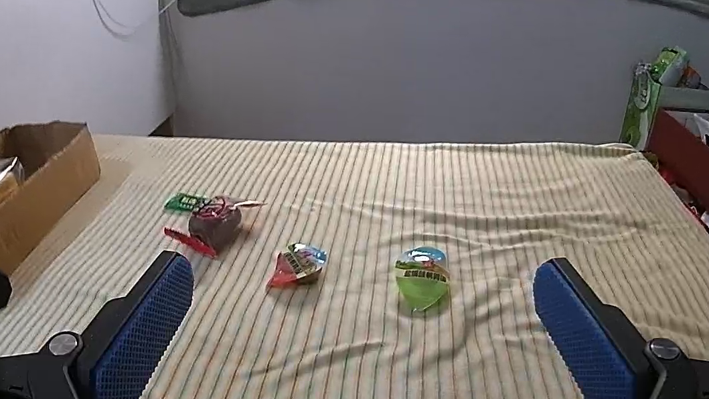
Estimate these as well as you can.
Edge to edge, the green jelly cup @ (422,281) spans 36 millimetres.
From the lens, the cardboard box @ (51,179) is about 314 millimetres away.
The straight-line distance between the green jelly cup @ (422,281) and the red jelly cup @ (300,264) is 86 millimetres.
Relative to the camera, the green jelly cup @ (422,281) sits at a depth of 265 millimetres.
